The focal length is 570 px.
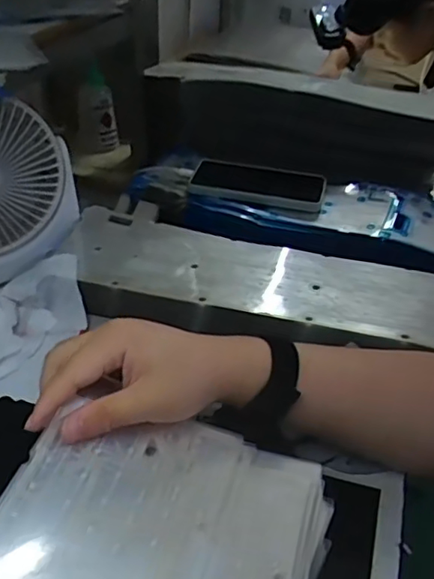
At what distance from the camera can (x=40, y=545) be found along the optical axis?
31.3cm

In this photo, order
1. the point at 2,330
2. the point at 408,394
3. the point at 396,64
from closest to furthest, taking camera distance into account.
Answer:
the point at 408,394 < the point at 2,330 < the point at 396,64

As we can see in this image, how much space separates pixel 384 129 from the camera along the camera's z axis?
2.486 feet

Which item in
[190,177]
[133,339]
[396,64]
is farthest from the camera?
[396,64]

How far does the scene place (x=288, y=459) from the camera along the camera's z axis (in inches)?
15.24

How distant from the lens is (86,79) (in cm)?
98.6

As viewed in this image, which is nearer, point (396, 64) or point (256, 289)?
point (256, 289)

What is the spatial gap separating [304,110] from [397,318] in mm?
362

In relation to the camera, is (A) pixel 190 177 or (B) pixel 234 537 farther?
(A) pixel 190 177

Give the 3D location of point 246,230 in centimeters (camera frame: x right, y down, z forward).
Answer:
(3.5, -6.8, 67.8)

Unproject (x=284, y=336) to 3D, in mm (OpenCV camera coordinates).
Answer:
(63, 44, 529)

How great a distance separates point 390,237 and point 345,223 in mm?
57

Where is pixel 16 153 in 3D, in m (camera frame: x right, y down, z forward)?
(-0.204, -0.138, 0.602)

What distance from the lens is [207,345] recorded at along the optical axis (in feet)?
1.251

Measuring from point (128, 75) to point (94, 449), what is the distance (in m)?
0.606

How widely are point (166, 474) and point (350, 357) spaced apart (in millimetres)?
167

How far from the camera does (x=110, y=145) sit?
1029 mm

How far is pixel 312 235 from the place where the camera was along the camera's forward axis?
661mm

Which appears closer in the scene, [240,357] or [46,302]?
[240,357]

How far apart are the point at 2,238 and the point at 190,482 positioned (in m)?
0.398

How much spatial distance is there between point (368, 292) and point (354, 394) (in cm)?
18.4

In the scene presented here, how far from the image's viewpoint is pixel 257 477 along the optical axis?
0.368 m

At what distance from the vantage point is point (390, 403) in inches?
16.45
